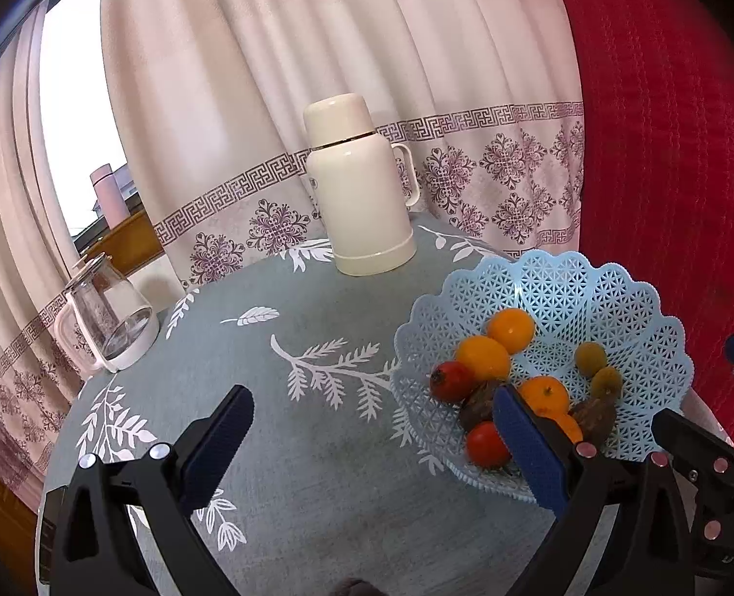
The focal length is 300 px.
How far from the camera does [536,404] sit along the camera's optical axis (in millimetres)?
150

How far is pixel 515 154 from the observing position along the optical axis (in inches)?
24.43

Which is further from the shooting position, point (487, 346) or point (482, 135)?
point (482, 135)

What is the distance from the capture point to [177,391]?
305 mm

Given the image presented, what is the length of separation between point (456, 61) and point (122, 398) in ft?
3.109

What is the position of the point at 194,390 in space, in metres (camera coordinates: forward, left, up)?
(0.298, 0.205, -0.108)

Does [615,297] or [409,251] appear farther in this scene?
[409,251]

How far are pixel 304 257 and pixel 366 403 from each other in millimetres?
344

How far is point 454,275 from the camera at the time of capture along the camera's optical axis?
25.1cm

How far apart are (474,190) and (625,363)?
664 millimetres

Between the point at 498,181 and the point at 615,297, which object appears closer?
the point at 615,297

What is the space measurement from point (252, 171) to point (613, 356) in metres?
0.631

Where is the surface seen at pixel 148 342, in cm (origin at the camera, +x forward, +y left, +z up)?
(42.8, 39.4, -7.8)

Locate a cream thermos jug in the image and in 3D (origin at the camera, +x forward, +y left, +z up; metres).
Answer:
(359,186), at (0.357, 0.009, 0.140)

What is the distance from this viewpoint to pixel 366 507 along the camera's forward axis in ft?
0.518

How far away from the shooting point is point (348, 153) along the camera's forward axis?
13.24 inches

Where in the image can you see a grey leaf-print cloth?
(286,375)

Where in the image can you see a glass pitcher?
(107, 317)

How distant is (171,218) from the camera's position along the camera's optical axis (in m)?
0.494

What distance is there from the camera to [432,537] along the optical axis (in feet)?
0.424

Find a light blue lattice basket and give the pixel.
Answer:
(631, 302)
